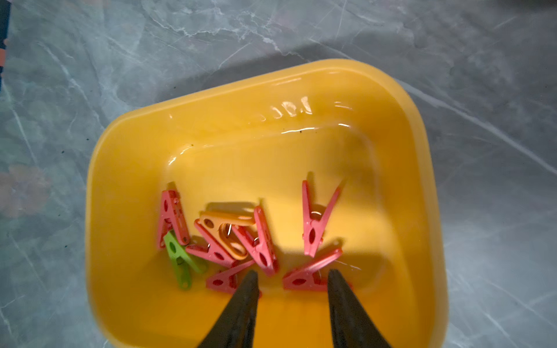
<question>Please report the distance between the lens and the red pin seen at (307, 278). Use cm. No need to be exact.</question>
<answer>16 cm, roughly.</answer>
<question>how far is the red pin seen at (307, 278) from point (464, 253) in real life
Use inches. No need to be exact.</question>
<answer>~5 in</answer>
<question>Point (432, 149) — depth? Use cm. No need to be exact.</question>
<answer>The camera is 15 cm from point (432, 149).</answer>
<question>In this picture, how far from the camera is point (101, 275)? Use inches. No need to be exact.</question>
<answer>6 in, roughly.</answer>
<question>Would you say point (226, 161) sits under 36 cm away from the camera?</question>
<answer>Yes</answer>
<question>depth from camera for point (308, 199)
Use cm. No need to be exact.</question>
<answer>Around 17 cm.</answer>
